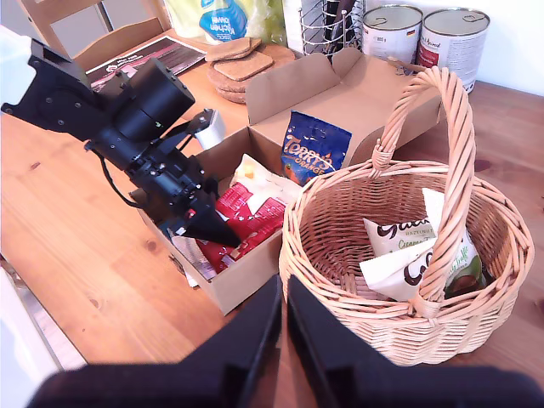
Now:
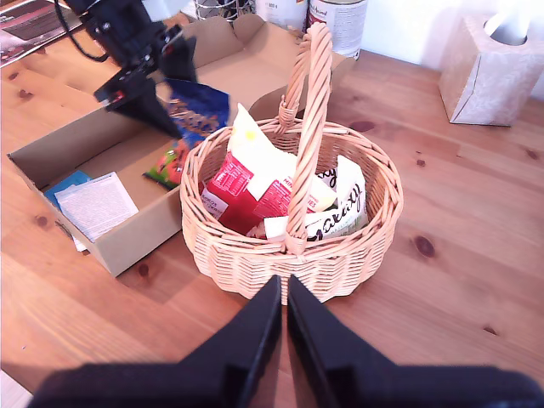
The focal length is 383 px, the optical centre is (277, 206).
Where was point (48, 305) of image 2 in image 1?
[150, 329]
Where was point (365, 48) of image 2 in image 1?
[481, 79]
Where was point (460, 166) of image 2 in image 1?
out of view
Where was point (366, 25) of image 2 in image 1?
[484, 55]
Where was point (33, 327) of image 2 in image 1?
[135, 349]
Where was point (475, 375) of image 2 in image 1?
on the gripper
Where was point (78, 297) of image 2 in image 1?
[177, 325]
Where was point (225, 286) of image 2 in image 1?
hidden
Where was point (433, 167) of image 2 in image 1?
out of view
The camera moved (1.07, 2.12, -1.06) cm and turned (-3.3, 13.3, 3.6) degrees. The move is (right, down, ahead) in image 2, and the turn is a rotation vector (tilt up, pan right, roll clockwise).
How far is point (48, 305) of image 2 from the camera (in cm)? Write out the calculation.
Same point in image 1: (150, 329)
Lens distortion: small
Without the rotation = (150, 329) rotated by (3.3, -13.3, -3.6) degrees = (53, 328)
Shift in y = 328 - 305 = 23 px
Pixels from centre = 328 - 206 = 122 px
Depth = (focal length * move down - pixels from centre * move ahead) / shift = (383 * 2.12 - 122 * (-1.06)) / 23 = (811.96 - (-129.32)) / 23 = 941.28 / 23 = 40.9 cm
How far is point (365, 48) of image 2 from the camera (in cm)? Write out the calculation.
Same point in image 1: (481, 79)
Lens distortion: small
Without the rotation = (481, 79) rotated by (3.3, -13.3, -3.6) degrees = (373, 57)
Shift in y = 57 - 48 = 9 px, too small to triangulate
Estimated depth: about 76.3 cm
